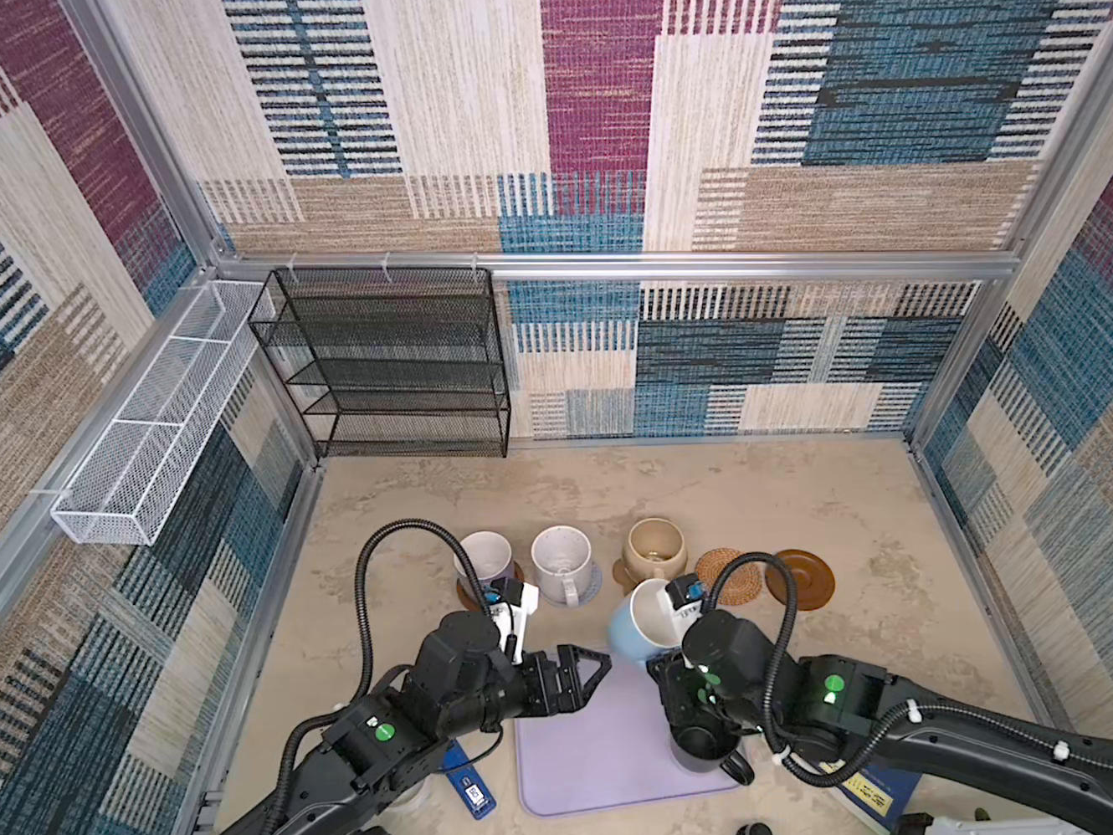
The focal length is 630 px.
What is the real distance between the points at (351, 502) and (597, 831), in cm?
70.0
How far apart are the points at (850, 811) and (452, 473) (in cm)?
83.7
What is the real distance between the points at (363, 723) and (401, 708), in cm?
4.6
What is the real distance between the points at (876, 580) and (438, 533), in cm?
75.2
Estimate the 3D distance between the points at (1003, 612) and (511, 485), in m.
0.85
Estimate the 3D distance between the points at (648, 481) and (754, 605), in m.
0.31
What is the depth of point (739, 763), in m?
0.76
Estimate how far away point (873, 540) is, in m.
1.07
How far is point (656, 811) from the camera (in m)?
0.82
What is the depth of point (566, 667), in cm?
63.8
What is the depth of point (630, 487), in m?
1.18
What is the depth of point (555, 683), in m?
0.65
